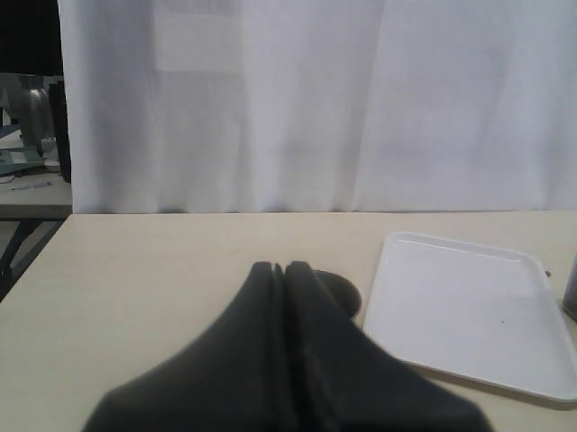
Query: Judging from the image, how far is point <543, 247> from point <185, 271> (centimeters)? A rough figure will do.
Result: 49 cm
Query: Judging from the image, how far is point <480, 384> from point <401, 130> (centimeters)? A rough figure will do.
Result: 38 cm
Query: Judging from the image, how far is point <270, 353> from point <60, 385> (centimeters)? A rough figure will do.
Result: 38 cm
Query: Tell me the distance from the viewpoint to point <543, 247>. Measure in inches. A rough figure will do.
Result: 24 in
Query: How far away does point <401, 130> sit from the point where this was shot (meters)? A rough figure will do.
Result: 0.66 m
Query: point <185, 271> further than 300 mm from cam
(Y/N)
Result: Y
